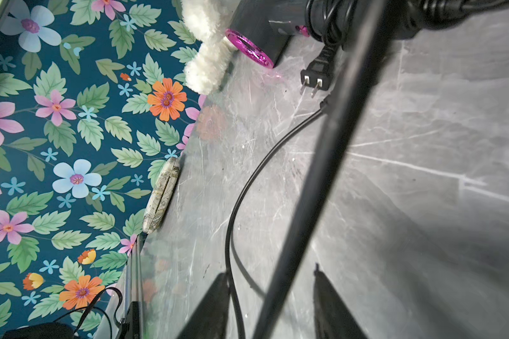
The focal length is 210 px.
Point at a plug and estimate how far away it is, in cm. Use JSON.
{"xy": [317, 75], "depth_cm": 19.8}
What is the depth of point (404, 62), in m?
0.151
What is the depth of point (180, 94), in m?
0.589
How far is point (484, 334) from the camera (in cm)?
8.4
